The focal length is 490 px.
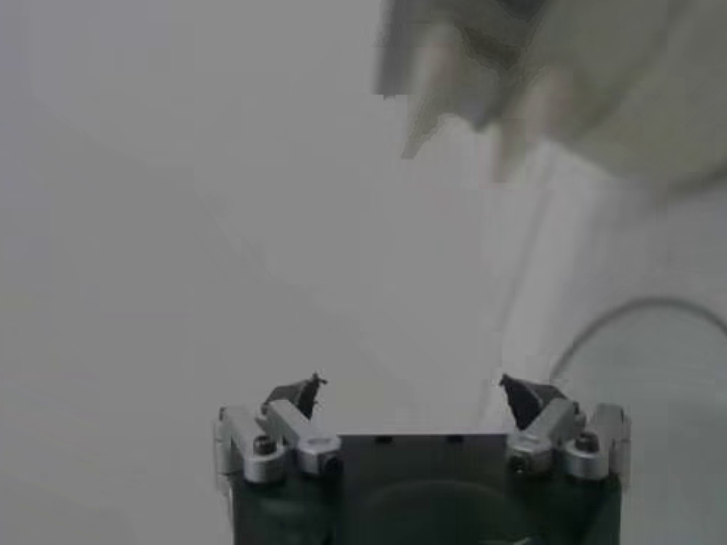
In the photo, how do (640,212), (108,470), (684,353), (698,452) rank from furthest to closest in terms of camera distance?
1. (108,470)
2. (640,212)
3. (684,353)
4. (698,452)

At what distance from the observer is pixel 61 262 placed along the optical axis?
62.4cm

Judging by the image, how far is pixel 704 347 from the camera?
242mm

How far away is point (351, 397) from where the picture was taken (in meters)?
0.627

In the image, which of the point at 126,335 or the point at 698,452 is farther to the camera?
the point at 126,335

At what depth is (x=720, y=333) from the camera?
23.4 centimetres

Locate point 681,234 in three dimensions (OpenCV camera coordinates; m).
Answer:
(0.194, -0.023, 0.286)

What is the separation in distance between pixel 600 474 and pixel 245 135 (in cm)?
60.7

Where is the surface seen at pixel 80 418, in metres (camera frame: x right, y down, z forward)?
(-0.345, 0.178, 0.606)

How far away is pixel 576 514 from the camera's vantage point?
0.129 meters

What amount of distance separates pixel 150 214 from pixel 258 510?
0.574m

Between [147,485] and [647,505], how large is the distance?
0.562 meters

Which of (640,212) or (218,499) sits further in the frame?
(218,499)

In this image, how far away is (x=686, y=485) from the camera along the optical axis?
22.4 cm

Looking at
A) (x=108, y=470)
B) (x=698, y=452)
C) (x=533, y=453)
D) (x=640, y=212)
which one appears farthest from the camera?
(x=108, y=470)

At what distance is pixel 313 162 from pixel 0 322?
43.3 centimetres

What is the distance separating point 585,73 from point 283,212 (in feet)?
1.460

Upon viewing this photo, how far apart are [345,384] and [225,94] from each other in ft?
1.361

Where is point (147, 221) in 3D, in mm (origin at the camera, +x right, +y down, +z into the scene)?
(-276, -65, 635)

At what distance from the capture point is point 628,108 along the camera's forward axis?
0.932 ft

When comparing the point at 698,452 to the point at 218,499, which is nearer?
the point at 698,452

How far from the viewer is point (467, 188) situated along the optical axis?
2.179ft

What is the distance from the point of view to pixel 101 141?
64.3 centimetres
